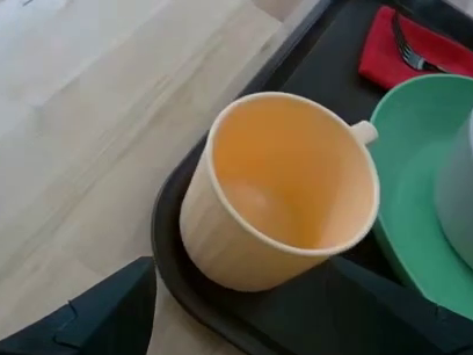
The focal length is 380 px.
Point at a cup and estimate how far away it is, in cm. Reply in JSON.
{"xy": [281, 203], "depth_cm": 24.6}
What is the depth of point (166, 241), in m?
0.224
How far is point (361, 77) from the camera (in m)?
0.350
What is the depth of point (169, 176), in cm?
23.7
